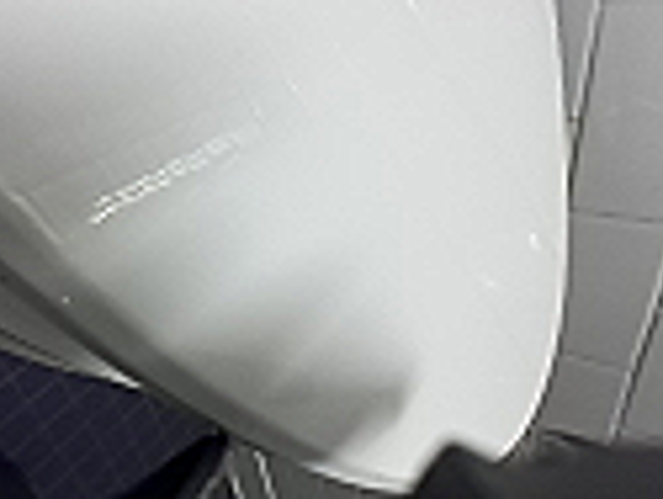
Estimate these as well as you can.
distance from camera to pixel [87, 453]? Tell me briefly.
Answer: About 71.7 centimeters.
For this image, determine the depth of pixel [60, 427]. Answer in a sentence.
Answer: The depth is 66.9 centimeters.
Judge whether pixel [39, 459] lies more than 100 centimeters away from the camera.
Answer: Nope.
In this photo, does pixel [135, 464] lie less than 40 centimeters from the point the shot was taken from?
Answer: Nope.
Tell me the distance from the viewpoint to pixel [129, 437]. Tell me briefly.
Answer: 79.3 centimeters, roughly.
Tell me the distance between the camera and pixel [103, 400]. Tell me briefly.
Answer: About 73.1 centimeters.
From this vantage point, how far off is pixel [34, 406]? Answer in a sentence.
Answer: The depth is 62.7 centimeters.
